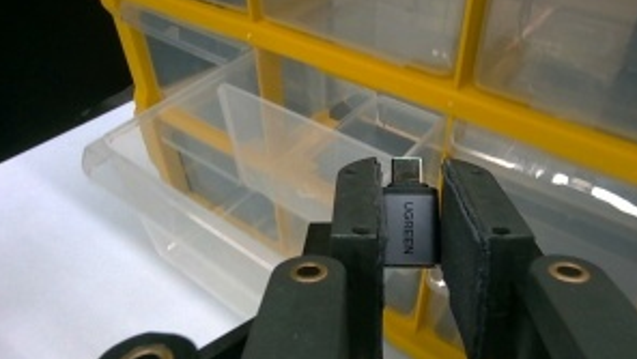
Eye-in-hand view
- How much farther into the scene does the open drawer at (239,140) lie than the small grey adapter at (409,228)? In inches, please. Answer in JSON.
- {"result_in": 6.4}
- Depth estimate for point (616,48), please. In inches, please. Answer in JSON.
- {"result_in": 5.9}
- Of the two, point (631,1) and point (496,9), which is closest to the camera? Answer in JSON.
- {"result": "point (631,1)"}
